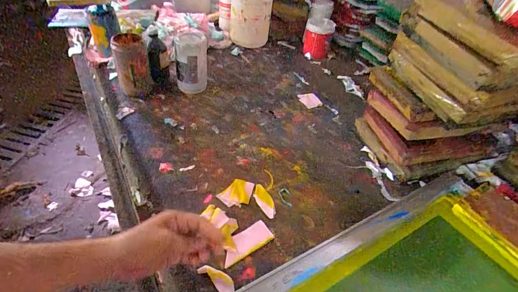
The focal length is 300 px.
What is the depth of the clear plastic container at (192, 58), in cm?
94.5
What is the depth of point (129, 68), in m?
0.84
